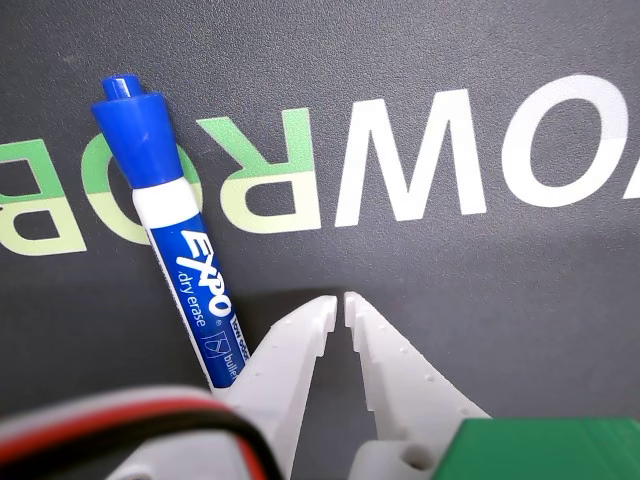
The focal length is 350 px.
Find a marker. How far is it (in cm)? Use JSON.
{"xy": [134, 120], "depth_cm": 9.0}
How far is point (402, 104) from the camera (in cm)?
10.3
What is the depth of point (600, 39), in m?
0.095
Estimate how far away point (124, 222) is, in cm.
11.9
